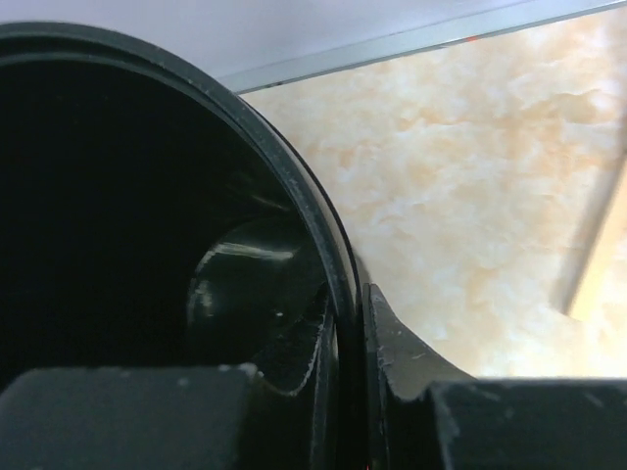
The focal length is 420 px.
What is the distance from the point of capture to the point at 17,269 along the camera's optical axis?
22.2 cm

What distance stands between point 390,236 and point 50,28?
11.44 inches

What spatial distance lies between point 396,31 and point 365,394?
375mm

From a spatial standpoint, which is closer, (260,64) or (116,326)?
(116,326)

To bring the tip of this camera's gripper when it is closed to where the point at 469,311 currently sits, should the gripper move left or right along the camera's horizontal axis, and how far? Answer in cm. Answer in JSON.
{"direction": "right", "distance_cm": 11.7}

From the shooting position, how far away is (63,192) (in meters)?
0.211

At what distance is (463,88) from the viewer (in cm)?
36.5

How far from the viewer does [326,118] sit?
414 mm

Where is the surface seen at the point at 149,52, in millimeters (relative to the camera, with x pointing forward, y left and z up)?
(135, 50, 56)

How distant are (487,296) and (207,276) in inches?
8.77

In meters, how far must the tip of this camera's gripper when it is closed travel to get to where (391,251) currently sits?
0.233

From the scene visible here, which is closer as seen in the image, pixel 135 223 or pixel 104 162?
pixel 104 162

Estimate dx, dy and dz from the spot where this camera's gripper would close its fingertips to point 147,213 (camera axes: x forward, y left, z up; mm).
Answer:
(92, 104, 31)

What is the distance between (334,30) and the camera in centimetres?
40.3

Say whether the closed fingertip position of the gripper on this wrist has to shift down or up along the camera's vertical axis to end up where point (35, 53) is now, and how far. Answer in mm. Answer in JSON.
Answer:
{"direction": "up", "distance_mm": 78}

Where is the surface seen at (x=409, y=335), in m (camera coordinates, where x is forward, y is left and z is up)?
(0.094, -0.022, -0.023)

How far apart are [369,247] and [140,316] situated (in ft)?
0.658

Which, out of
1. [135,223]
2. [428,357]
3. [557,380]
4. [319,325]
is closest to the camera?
[557,380]

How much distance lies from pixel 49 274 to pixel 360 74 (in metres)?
0.307

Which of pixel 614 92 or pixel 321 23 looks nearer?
pixel 614 92

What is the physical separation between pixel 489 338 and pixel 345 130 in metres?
0.228

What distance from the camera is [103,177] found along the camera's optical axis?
0.699 feet

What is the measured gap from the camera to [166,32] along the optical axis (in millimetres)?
406

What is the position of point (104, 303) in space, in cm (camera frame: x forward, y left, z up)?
(25.0, 11.8, -3.9)

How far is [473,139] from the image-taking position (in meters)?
0.357

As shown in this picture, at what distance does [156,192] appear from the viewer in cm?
23.0

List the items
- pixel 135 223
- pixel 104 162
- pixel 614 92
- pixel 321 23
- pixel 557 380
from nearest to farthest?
pixel 557 380, pixel 104 162, pixel 135 223, pixel 614 92, pixel 321 23
